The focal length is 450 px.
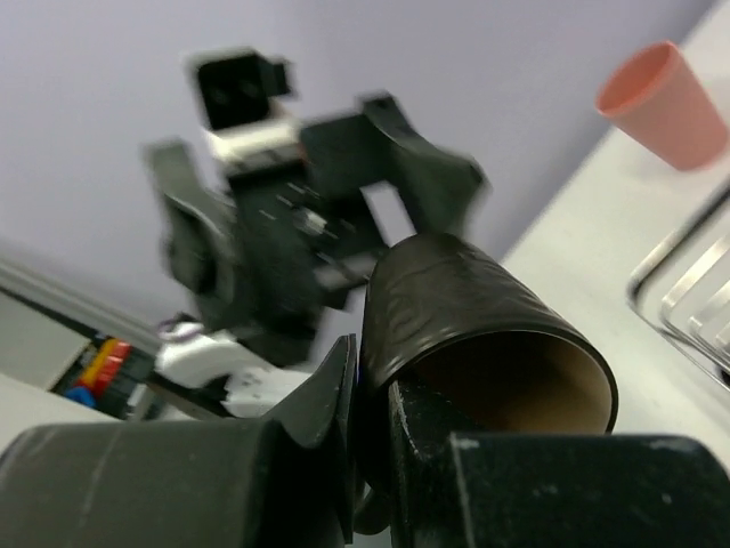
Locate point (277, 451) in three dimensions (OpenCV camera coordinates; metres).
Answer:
(-0.009, 0.016, 0.042)

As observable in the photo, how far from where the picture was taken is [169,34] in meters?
0.573

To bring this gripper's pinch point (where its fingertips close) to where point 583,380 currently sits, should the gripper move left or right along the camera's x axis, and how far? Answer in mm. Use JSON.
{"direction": "right", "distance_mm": 64}

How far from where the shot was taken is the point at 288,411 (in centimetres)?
8.6

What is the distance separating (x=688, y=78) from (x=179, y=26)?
587 mm

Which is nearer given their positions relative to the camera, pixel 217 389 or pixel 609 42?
pixel 217 389

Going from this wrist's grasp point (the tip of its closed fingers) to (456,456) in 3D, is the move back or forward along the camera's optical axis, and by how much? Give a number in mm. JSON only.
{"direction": "back", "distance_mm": 110}

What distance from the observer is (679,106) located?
439mm

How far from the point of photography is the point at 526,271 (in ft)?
2.161

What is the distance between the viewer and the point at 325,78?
61.5cm

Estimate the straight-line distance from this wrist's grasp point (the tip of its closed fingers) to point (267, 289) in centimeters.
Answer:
8.7

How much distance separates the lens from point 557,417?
142 millimetres

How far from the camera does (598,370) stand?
122 millimetres

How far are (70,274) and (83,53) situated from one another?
324 millimetres

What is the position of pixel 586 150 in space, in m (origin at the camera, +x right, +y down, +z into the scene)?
(0.336, -0.207, 0.704)

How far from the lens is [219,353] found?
17.50 inches

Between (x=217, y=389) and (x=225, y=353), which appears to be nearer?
(x=225, y=353)

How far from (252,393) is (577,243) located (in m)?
0.456

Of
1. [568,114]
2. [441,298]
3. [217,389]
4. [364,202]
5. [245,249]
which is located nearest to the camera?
[441,298]

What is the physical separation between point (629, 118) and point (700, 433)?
0.306 metres

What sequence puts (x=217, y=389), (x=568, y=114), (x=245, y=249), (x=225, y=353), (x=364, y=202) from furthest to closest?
(x=568, y=114)
(x=217, y=389)
(x=225, y=353)
(x=364, y=202)
(x=245, y=249)

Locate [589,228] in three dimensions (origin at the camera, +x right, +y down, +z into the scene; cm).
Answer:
(28.4, -6.9, 59.0)

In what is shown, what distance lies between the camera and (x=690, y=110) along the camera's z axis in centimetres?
44.3

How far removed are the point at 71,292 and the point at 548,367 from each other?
2.531ft

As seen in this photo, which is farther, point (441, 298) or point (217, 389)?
point (217, 389)

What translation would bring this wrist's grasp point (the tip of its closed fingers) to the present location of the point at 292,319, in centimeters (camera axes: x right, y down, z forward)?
(-3.8, 0.1, 6.9)

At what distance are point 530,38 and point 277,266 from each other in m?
0.587
